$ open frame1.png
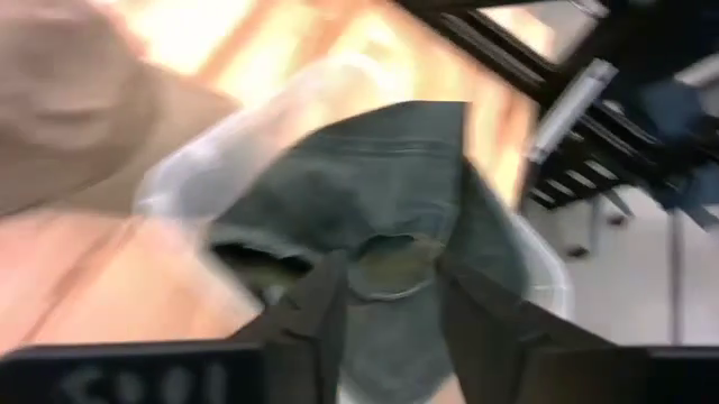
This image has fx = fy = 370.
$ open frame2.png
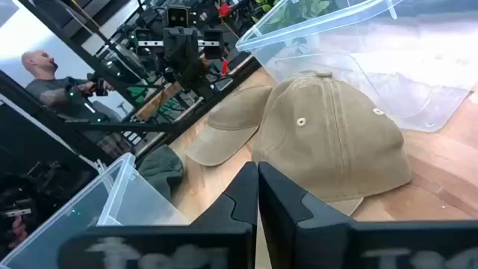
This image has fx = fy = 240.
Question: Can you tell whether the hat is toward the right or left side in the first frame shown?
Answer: left

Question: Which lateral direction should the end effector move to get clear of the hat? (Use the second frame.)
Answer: left

